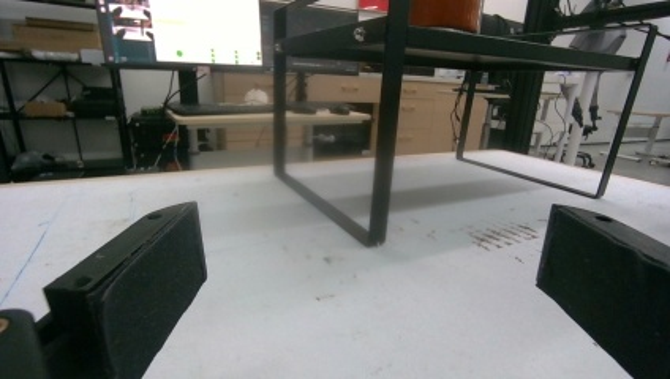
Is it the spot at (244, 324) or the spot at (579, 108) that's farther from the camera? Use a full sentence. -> Between the spot at (244, 324) and the spot at (579, 108), the object deeper in the scene is the spot at (579, 108).
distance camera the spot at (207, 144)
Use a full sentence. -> The scene depth at the spot at (207, 144) is 244.3cm.
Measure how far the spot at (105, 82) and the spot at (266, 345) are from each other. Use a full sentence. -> A straight line from the spot at (105, 82) to the spot at (266, 345) would be 314.5cm long.
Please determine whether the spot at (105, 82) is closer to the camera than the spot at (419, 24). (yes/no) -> No.
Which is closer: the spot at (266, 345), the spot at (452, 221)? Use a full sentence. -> From the camera's viewpoint, the closer of the spot at (266, 345) and the spot at (452, 221) is the spot at (266, 345).
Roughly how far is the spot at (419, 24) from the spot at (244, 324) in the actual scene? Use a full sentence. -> In the real scene, the spot at (419, 24) and the spot at (244, 324) are separated by 22.7cm, point to point.
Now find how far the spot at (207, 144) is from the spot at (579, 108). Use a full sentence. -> Between the spot at (579, 108) and the spot at (207, 144), the distance is 269.7cm.
